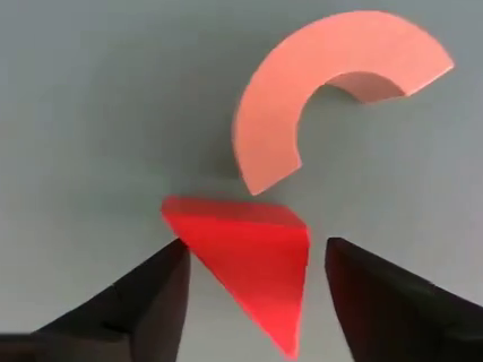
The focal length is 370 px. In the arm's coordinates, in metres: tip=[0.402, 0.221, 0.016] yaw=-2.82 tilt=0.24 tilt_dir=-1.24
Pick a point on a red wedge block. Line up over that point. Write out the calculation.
Red wedge block: pixel (251, 258)
Spot straight below the gripper: (266, 257)
Gap right in the picture ≈ -0.005 m
Gap up in the picture ≈ 0.003 m
Picture right, in the arm's axes = (cos(yaw), sin(yaw)) = (cos(-2.82), sin(-2.82)) = (-0.949, -0.316)
Picture up, in the arm's axes = (-sin(yaw), cos(yaw)) = (0.316, -0.949)
Move = gap right × picture right + gap up × picture up = -0.005 × (-0.949, -0.316) + 0.003 × (0.316, -0.949) = (0.006, -0.001) m
Goal = tip + move = (0.402, 0.221) + (0.006, -0.001) = (0.408, 0.220) m
Distance to move = √(0.006² + (-0.001)²) = 0.006 m
Lined up already (within 0.02 m)? 0.006 < 0.02, so yes
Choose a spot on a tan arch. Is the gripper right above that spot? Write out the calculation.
Tan arch: pixel (289, 79)
Spot straight below the gripper: (266, 257)
Gap right in the picture ≈ 0.003 m
Gap up in the picture ≈ 0.047 m
Picture right, in the arm's axes = (cos(yaw), sin(yaw)) = (cos(-2.82), sin(-2.82)) = (-0.949, -0.316)
Picture up, in the arm's axes = (-sin(yaw), cos(yaw)) = (0.316, -0.949)
Move = gap right × picture right + gap up × picture up = 0.003 × (-0.949, -0.316) + 0.047 × (0.316, -0.949) = (0.012, -0.046) m
Goal = tip + move = (0.402, 0.221) + (0.012, -0.046) = (0.414, 0.175) m
Distance to move = √(0.012² + (-0.046)²) = 0.048 m
Lined up (within 0.02 m)? 0.048 ≥ 0.02, so no
